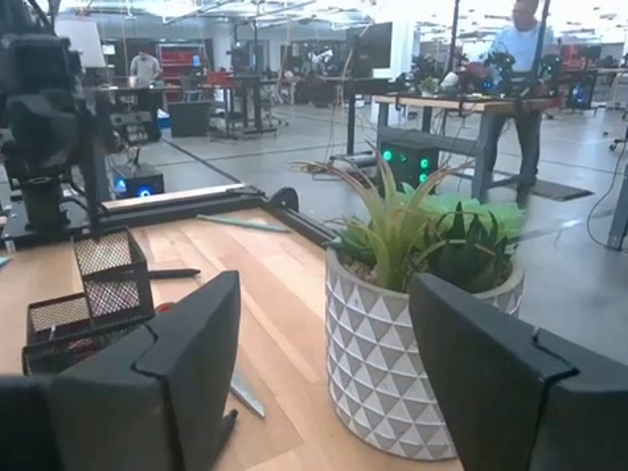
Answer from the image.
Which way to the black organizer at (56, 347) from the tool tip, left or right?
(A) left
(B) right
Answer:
(A)
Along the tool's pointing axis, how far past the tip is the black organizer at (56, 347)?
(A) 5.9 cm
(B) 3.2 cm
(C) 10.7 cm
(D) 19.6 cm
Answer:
(D)
